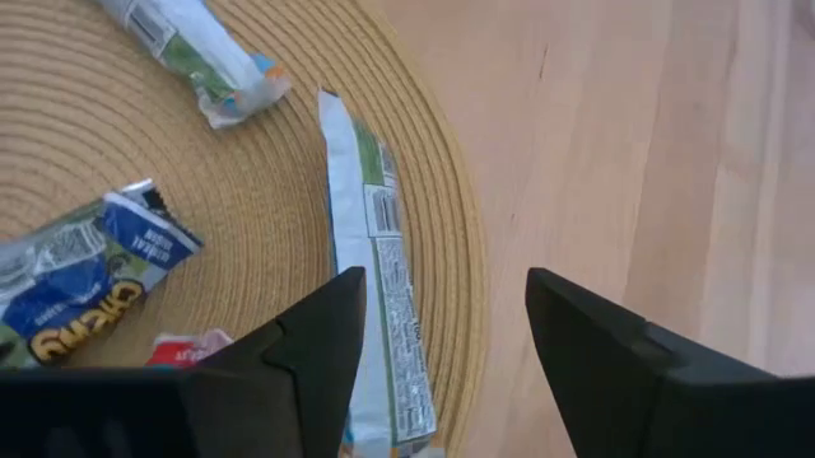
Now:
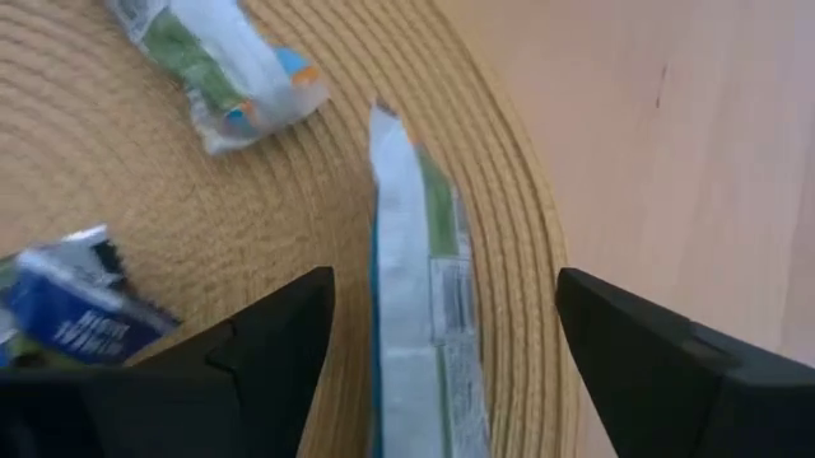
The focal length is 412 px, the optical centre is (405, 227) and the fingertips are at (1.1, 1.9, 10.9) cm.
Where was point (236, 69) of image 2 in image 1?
[226, 71]
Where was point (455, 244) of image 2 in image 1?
[381, 178]
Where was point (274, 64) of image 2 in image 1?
[252, 66]
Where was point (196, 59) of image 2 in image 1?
[200, 66]
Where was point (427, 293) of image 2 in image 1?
[362, 207]
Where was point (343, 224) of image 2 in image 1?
[308, 176]
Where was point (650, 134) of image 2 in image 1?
[535, 97]
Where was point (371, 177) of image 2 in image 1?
[323, 140]
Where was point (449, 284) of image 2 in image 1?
[378, 201]
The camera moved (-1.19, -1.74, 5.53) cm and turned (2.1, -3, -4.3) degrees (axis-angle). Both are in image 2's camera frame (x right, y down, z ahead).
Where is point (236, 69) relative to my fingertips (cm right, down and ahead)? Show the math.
In image 1: (226, 71)
Lens distortion: small
Without the rotation = (226, 71) rotated by (-2.1, 3, 4.3) degrees = (264, 79)
Shift in x = 264 - 236 = 28 px
Pixels from centre = 264 - 405 = -141 px
Depth = (focal length * move right - pixels from centre * move ahead) / shift = (412 * (-1.19) - (-141) * 5.53) / 28 = (-490.28 - (-779.73)) / 28 = 289.45 / 28 = 10.3 cm
Right of the camera = (x - centre x) * depth / focal length = (236 - 405) * 10.3 / 412 = -4.2 cm
Down from the camera = (y - centre y) * depth / focal length = (69 - 227) * 10.3 / 412 = -4.0 cm
From the fingertips = (right, down, depth) - fingertips = (-4.2, -4.0, 10.3) - (1.1, 1.9, 10.9) = (-5.3, -5.9, -0.6) cm
Between the fingers? no
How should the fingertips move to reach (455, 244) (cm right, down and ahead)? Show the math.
In image 1: (381, 178)
Lens distortion: small
Without the rotation = (381, 178) rotated by (-2.1, 3, 4.3) degrees = (406, 192)
Shift in y = 192 - 244 = -52 px
Pixels from centre = 192 - 227 = -35 px
Depth = (focal length * move down - pixels from centre * move ahead) / shift = (412 * (-1.74) - (-35) * 5.53) / (-52) = (-716.88 - (-193.55)) / (-52) = -523.33 / (-52) = 10.1 cm
Right of the camera = (x - centre x) * depth / focal length = (455 - 405) * 10.1 / 412 = 1.2 cm
Down from the camera = (y - centre y) * depth / focal length = (244 - 227) * 10.1 / 412 = 0.4 cm
From the fingertips = (right, down, depth) - fingertips = (1.2, 0.4, 10.1) - (1.1, 1.9, 10.9) = (0.1, -1.5, -0.8) cm
Between the fingers? maybe
